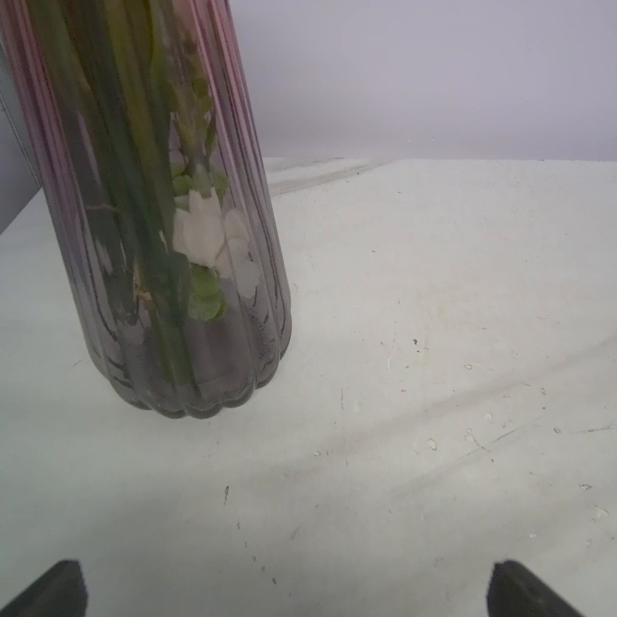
Operator: does the tool need to go right to center on the vase at (125, 62)
Write 1 for yes and 0 for no.
Robot: 0
Operator: gripper pushed 40 mm where it points... still short of the vase at (125, 62)? Write 1 for yes and 0 for no.
Robot: 1
Operator: Gripper vs the vase at (125, 62) in the camera picture: move up or move down to point straight at it?
Robot: Up.
